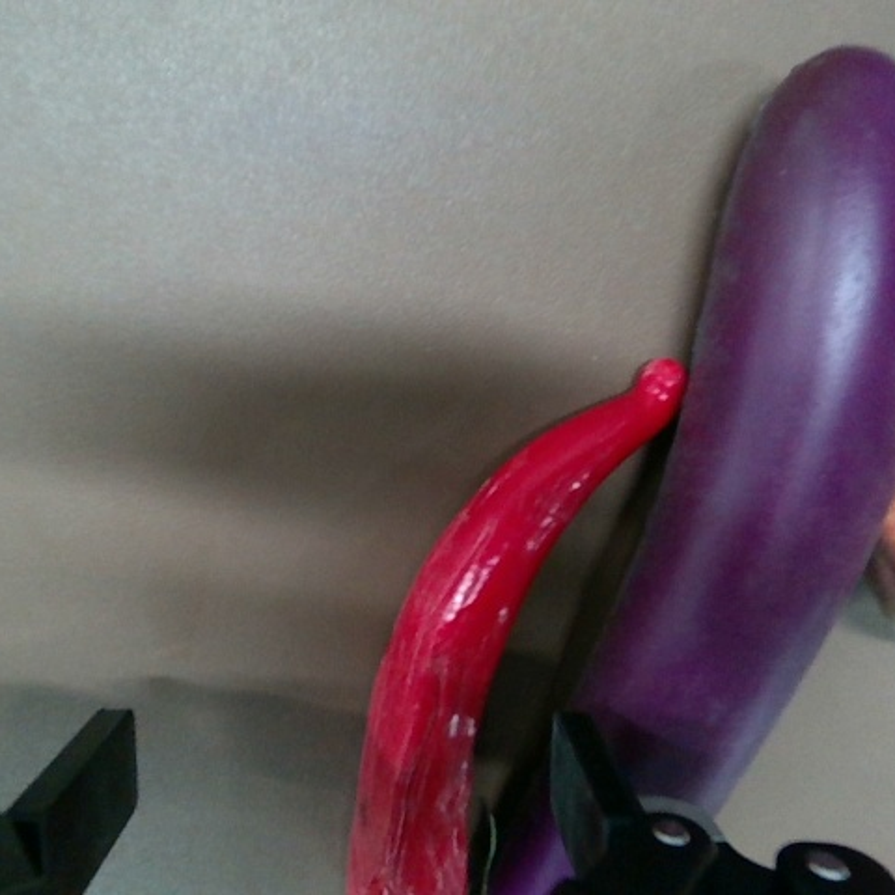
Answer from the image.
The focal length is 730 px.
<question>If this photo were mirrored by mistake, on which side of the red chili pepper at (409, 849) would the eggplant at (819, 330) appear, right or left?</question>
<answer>left</answer>
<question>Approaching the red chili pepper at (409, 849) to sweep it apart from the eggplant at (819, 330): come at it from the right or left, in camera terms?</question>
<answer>right</answer>
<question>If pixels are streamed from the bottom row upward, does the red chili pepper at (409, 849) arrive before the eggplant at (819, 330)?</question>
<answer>yes</answer>
